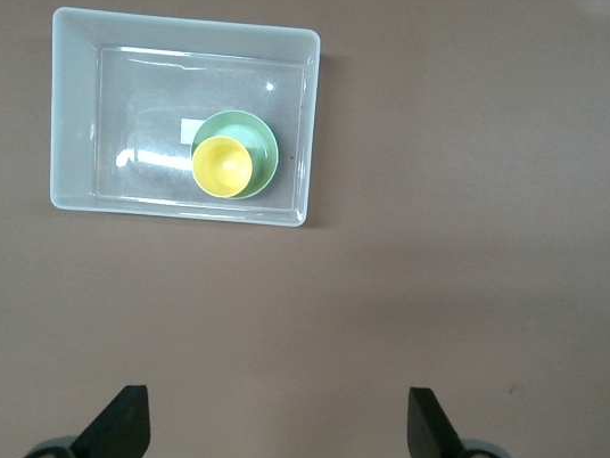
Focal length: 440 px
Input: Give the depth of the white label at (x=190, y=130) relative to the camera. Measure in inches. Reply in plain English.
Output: About 25.4 in.
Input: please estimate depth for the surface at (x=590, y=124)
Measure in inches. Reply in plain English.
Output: 26.2 in from the camera.
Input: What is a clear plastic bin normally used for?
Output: It is normally used for storing or carrying things.
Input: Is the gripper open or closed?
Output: The gripper is open, with its two black fingers wide apart.
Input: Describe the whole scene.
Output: A translucent plastic bin sits on a plain brownish surface, with a small yellow bowl or cup resting in a larger green bowl inside it. Two black gripper fingers show at the bottom edge, and the rest of the surface is mostly empty.
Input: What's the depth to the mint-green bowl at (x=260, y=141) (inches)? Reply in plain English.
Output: About 25.0 in.
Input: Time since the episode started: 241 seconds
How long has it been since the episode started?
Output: 241 seconds
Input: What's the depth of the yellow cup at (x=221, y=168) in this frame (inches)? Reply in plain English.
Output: Roughly 23.2 in.
